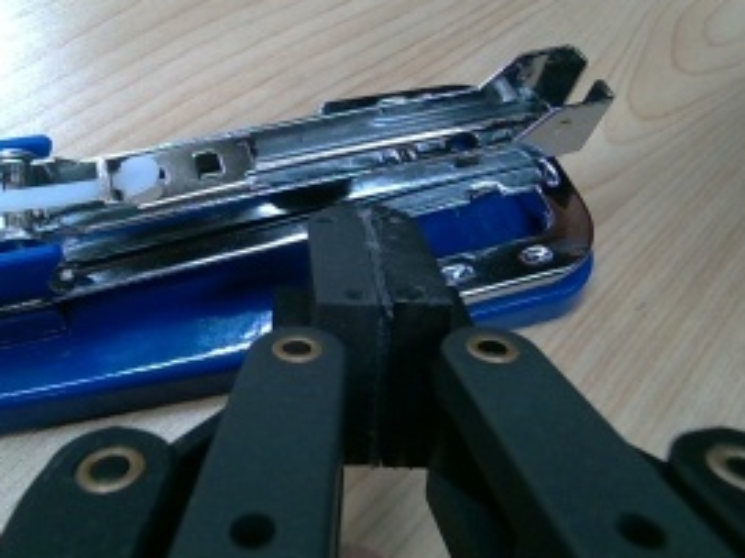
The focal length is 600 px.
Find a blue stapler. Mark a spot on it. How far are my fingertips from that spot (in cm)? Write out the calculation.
Where the fingertips would meet: at (348, 287), depth ≈ 11.4 cm
Blue stapler: at (75, 276), depth ≈ 10.0 cm
Forward = object depth - fingertip depth = 10.0 - 11.4 = -1.4 cm
Right of the fingertips ≈ -4.7 cm
Down from the fingertips ≈ -0.3 cm
Distance = √(forward² + right² + down²) = √((-1.4)² + (-4.7)² + (-0.3)²) = 4.9 cm
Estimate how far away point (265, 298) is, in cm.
10.8
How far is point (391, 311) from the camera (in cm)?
7.2
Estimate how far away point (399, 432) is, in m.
0.076
